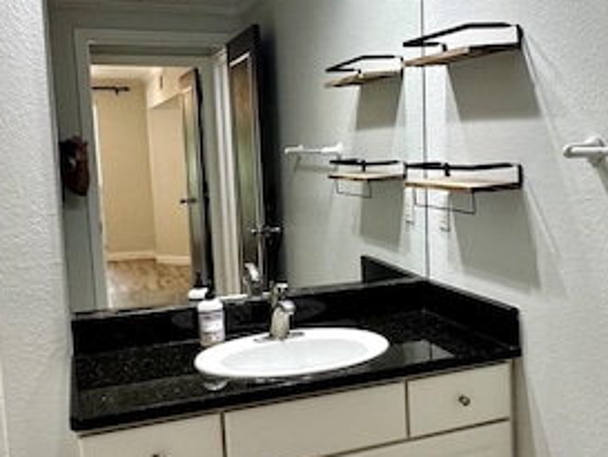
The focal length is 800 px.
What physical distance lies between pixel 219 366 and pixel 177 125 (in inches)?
27.2

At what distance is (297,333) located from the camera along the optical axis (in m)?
2.19

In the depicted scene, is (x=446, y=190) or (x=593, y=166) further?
(x=446, y=190)

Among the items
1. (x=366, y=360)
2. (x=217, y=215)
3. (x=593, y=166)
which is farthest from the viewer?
(x=217, y=215)

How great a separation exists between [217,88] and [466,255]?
2.76 ft

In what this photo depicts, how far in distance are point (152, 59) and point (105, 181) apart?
1.16 feet

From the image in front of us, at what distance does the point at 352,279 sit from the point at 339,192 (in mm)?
266

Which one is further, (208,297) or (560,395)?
(208,297)

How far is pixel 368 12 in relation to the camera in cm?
239

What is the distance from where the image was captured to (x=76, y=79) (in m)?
2.13

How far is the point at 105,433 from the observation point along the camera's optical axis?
5.33 ft

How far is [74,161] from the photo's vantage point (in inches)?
83.5

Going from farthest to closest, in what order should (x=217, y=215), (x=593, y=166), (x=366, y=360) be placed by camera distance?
1. (x=217, y=215)
2. (x=366, y=360)
3. (x=593, y=166)

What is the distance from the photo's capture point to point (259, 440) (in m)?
1.73

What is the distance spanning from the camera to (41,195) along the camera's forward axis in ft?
6.81

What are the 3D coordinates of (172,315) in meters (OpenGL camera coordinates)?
(-0.35, -0.24, -2.19)

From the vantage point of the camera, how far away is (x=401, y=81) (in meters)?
2.39

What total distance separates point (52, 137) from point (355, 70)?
0.88 meters

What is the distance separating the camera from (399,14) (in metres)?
2.37

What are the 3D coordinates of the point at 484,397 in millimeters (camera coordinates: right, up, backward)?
(456, -427, -1949)

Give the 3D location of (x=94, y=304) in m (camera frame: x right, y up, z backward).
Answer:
(-0.55, -0.21, -2.15)

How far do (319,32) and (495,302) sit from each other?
95 cm

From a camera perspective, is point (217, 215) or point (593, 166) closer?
point (593, 166)
